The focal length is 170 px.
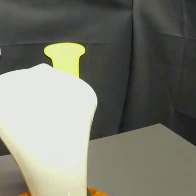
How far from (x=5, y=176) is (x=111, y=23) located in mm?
832

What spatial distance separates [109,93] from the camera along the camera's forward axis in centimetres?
90.5

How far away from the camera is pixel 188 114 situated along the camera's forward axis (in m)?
0.749

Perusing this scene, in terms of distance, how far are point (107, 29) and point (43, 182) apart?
0.823 meters

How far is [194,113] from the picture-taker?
28.48 inches

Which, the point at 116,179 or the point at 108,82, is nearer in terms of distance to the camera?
the point at 116,179

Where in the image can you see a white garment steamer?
(44,130)

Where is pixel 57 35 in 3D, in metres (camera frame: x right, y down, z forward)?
(-0.154, -0.299, 0.657)

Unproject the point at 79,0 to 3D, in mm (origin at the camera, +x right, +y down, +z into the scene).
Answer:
(-52, -506, 657)

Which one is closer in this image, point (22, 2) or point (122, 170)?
point (122, 170)

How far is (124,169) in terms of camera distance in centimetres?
30.0

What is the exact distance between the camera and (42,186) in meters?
0.094

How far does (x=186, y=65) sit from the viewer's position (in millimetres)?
717

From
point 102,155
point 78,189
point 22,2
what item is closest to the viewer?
point 78,189

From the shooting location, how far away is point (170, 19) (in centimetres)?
70.9

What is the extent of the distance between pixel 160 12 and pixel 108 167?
84.2cm

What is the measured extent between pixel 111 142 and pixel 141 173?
0.397 feet

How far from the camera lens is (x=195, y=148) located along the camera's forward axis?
366 mm
